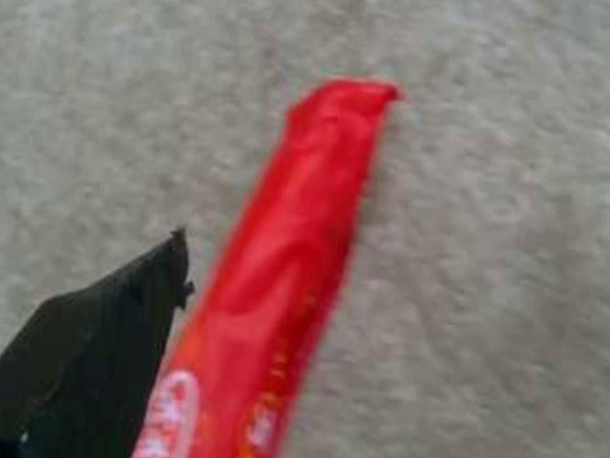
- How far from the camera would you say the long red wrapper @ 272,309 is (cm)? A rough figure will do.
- 18 cm
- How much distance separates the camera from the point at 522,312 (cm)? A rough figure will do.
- 18 cm
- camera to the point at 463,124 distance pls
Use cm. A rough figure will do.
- 21 cm
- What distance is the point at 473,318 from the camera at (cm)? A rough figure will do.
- 18 cm
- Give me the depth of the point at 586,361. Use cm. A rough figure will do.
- 16 cm
